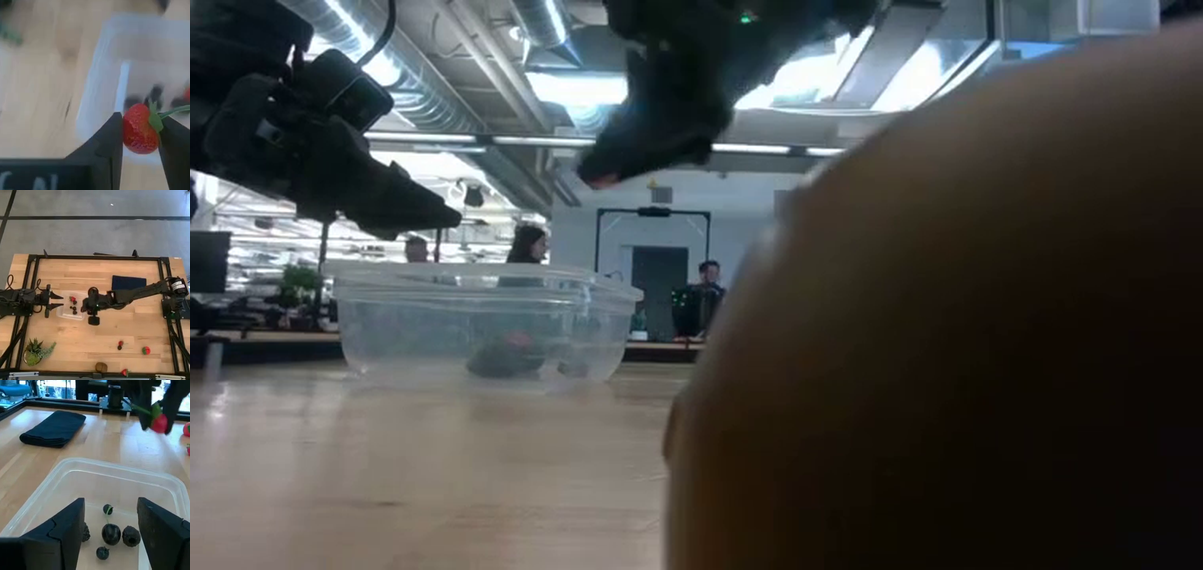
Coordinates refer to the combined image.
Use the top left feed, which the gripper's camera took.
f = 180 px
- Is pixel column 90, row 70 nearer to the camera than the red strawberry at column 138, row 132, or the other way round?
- the red strawberry at column 138, row 132
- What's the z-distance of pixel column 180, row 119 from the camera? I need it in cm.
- 23.2 cm
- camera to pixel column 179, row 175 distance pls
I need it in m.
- 0.067 m
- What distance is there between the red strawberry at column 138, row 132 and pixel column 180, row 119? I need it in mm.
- 167 mm
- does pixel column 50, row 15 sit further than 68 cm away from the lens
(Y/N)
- N
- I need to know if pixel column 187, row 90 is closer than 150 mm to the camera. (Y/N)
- N
